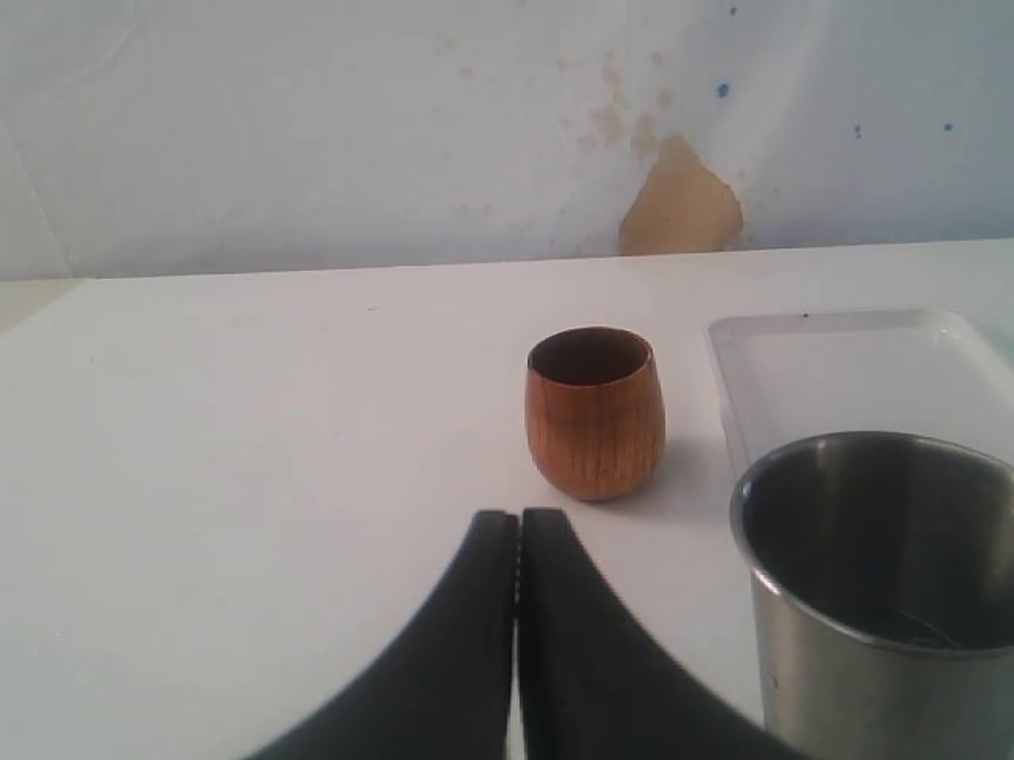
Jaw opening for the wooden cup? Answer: 72 mm
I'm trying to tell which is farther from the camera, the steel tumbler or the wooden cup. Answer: the wooden cup
